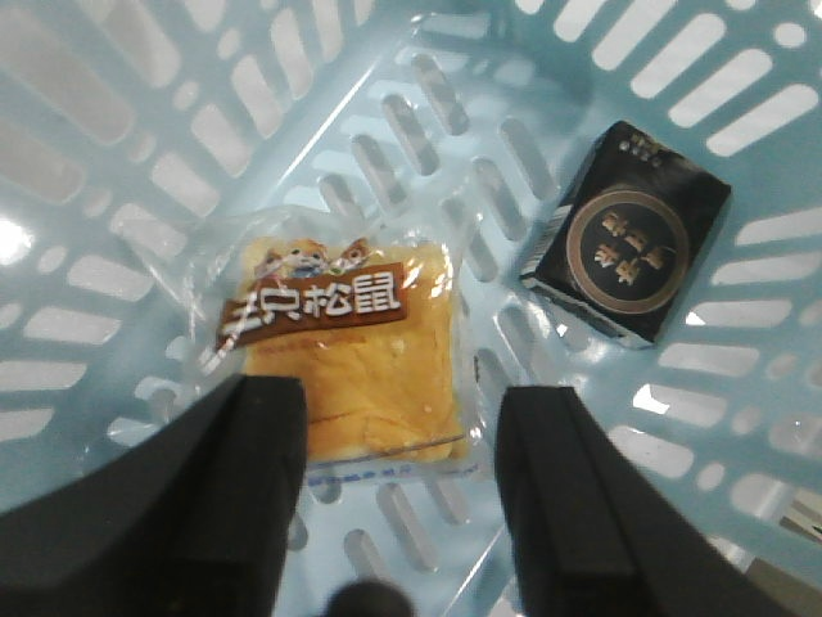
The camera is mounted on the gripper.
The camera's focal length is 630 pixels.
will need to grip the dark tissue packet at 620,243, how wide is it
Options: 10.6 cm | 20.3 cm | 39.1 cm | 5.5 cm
5.5 cm
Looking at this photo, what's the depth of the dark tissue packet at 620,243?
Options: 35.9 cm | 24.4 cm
24.4 cm
